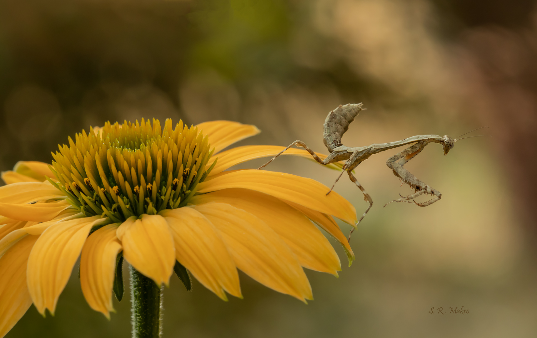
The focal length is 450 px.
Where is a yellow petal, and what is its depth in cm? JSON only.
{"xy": [284, 191], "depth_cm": 7.8}
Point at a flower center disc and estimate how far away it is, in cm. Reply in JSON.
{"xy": [132, 169], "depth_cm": 7.9}
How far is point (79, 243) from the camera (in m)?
0.067
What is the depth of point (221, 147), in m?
0.103
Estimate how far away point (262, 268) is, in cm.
6.7
